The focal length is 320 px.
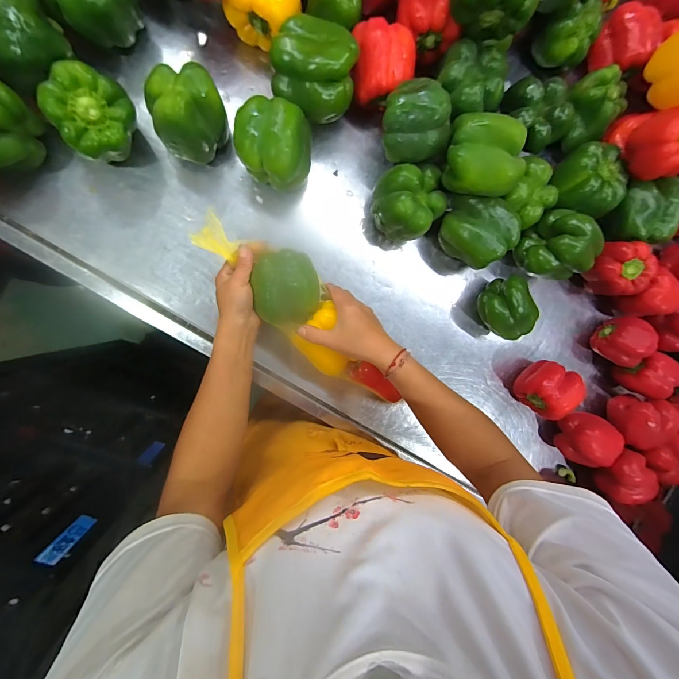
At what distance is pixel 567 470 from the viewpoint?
0.57 meters

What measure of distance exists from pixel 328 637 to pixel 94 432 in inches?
22.75

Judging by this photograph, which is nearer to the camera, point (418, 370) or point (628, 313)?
point (418, 370)

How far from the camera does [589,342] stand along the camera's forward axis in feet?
1.86

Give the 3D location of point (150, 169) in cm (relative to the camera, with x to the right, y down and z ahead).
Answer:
(-27.1, -24.3, 46.2)

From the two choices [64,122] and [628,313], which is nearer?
[64,122]

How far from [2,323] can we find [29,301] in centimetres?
10.6

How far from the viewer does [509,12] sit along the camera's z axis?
380 millimetres

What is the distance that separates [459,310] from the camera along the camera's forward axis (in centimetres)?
54.9

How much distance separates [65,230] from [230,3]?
36.6cm

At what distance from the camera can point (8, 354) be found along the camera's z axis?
1.19 metres

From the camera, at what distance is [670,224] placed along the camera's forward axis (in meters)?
0.47

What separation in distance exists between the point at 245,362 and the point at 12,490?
326 mm

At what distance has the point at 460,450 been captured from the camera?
1.226 feet

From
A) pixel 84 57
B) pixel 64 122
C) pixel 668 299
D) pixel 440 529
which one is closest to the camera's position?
pixel 440 529

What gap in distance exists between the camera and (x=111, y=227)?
1.511 feet

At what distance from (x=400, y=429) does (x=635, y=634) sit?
37.6 cm

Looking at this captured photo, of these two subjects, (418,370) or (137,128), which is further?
(137,128)

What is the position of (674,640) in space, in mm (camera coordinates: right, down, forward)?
(169, 153, 163)

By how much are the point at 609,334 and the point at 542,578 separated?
1.593ft

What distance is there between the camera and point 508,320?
19.09 inches

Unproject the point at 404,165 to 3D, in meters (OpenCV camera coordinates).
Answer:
(0.087, -0.231, 0.429)

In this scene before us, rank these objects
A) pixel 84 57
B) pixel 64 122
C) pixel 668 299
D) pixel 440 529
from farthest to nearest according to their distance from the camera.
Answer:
pixel 668 299
pixel 84 57
pixel 64 122
pixel 440 529
